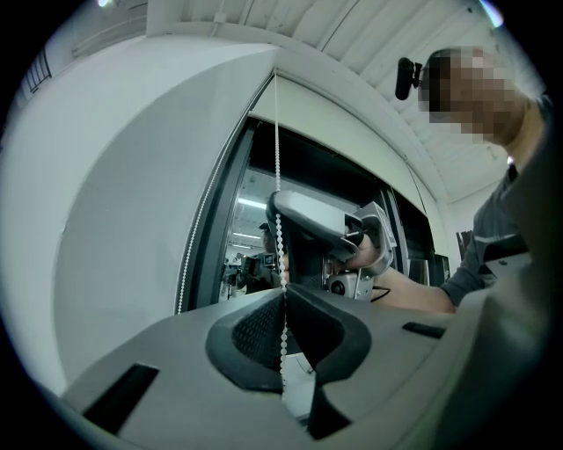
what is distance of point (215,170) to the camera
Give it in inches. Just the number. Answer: 12
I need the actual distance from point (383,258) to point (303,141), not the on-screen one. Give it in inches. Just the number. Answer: 22
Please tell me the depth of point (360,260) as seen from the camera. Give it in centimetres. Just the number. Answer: 13
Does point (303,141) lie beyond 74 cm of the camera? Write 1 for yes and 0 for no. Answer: 0
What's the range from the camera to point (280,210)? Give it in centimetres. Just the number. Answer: 11
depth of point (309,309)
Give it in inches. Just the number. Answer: 3
